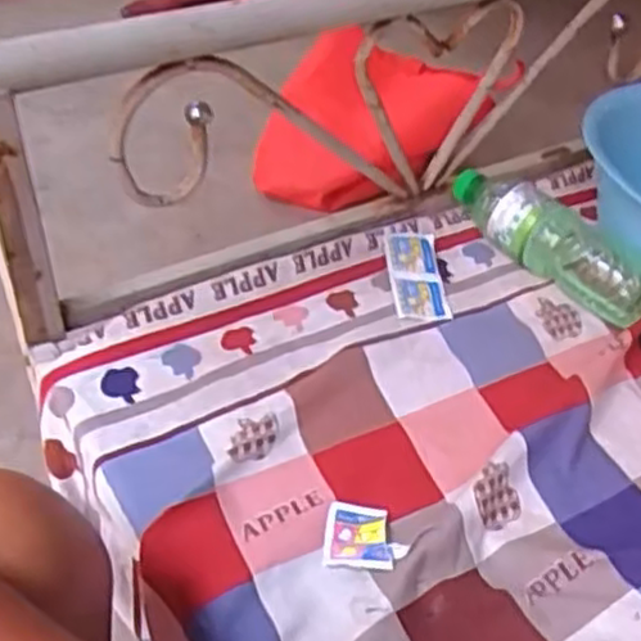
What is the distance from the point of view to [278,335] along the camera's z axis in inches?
27.93

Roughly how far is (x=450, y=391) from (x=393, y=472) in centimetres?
9.7

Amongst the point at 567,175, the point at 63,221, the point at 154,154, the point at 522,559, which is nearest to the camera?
the point at 522,559

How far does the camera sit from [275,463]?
0.612 metres

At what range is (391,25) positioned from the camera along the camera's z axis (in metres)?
0.725

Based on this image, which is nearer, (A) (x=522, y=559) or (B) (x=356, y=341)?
(A) (x=522, y=559)

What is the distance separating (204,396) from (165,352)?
0.052 m

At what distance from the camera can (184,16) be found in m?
0.607

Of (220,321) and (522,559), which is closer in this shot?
(522,559)

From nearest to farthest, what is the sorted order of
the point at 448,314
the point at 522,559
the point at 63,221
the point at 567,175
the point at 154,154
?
the point at 522,559, the point at 154,154, the point at 448,314, the point at 567,175, the point at 63,221

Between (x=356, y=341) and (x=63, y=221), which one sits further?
(x=63, y=221)

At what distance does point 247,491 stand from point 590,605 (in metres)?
0.237

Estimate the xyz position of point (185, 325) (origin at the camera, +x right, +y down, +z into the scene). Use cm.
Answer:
(-10.3, 0.6, 70.1)

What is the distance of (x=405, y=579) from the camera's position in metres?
0.535

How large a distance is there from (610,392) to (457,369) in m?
0.120

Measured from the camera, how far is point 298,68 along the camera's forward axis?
140.7 centimetres

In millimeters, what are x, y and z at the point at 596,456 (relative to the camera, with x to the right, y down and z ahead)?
(204, 101, 632)

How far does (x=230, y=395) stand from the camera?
0.660 meters

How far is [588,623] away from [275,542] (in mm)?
206

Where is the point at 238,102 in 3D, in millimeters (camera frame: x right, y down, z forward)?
(-112, -303, 1310)

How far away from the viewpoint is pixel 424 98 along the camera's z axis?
1.526 meters

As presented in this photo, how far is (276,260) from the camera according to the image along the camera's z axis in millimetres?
743

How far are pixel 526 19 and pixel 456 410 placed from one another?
0.358m
